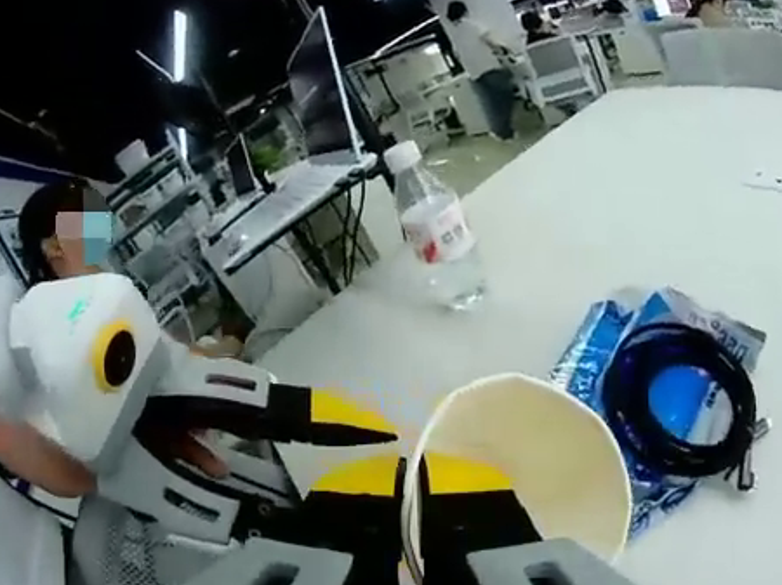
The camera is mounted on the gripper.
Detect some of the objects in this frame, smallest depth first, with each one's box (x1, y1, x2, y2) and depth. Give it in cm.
blue plastic packet: [551, 288, 766, 536], 17.3 cm
black coiled cable: [601, 323, 756, 491], 20.5 cm
clear plastic bottle: [384, 141, 485, 309], 32.3 cm
black computer monitor: [288, 9, 360, 158], 53.6 cm
black computer monitor: [226, 137, 257, 196], 134.6 cm
white office chair: [525, 35, 600, 118], 225.8 cm
white office chair: [407, 101, 450, 151], 443.5 cm

